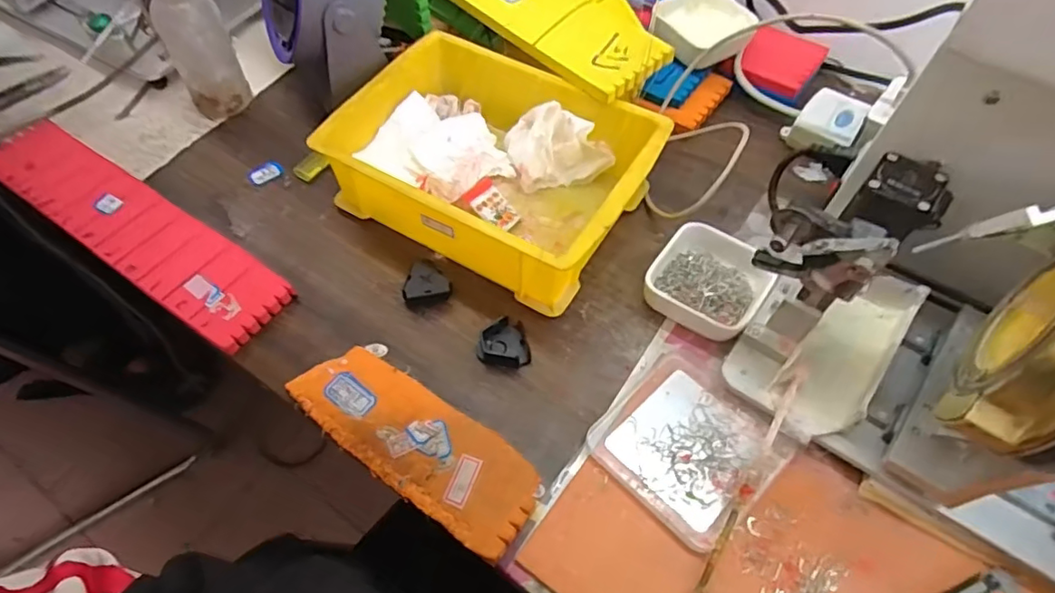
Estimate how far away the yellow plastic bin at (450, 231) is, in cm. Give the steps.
Endpoints: (353, 93), (613, 227)
Actual span ≈ 24.8 cm
Span in the image = sqrt((613 - 353)^2 + (227 - 93)^2) = 292 px
Focal length ≈ 570 px
Distance = focal length * actual span / span in the image = 570 * 24.8 / 292 = 48.4 cm
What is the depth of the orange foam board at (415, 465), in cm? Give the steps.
Endpoints: (309, 369), (522, 529)
Actual span ≈ 18.7 cm
Span in the image = sqrt((522 - 309)^2 + (529 - 369)^2) = 266 px
Distance = focal length * actual span / span in the image = 570 * 18.7 / 266 = 40.1 cm
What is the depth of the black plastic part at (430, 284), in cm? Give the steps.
Endpoints: (402, 287), (452, 287)
Actual span ≈ 4.1 cm
Span in the image = 452 - 402 = 50 px
Distance = focal length * actual span / span in the image = 570 * 4.1 / 50 = 46.7 cm
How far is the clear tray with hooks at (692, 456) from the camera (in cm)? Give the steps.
Endpoints: (631, 394), (758, 499)
Actual span ≈ 11.2 cm
Span in the image = sqrt((758 - 631)^2 + (499 - 394)^2) = 165 px
Distance = focal length * actual span / span in the image = 570 * 11.2 / 165 = 38.7 cm
